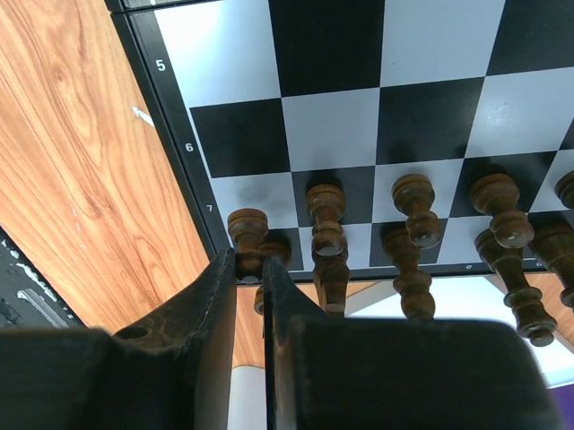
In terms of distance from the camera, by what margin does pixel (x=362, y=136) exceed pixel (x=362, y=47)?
0.022 metres

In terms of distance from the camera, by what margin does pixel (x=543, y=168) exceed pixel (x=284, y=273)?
0.031 metres

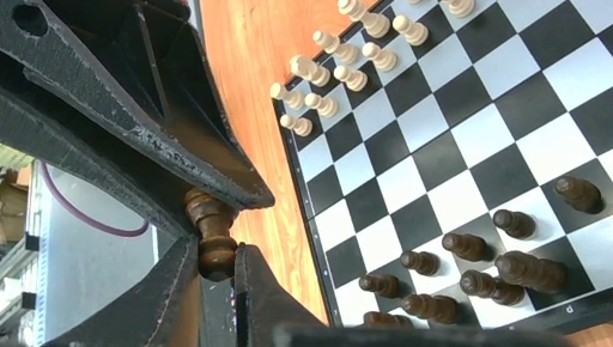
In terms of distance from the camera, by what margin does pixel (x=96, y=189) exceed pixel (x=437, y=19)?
0.379 metres

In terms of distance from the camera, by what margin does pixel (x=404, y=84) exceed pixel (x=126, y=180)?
0.255 metres

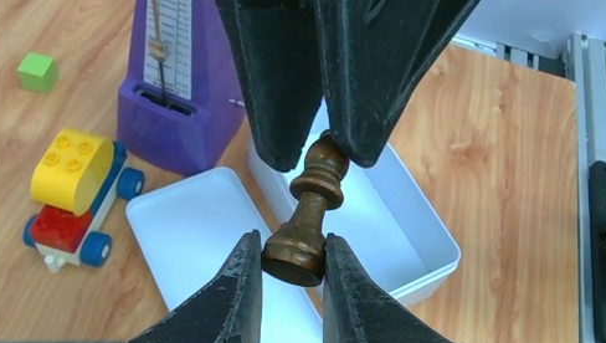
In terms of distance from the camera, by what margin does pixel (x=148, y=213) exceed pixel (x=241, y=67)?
0.292 metres

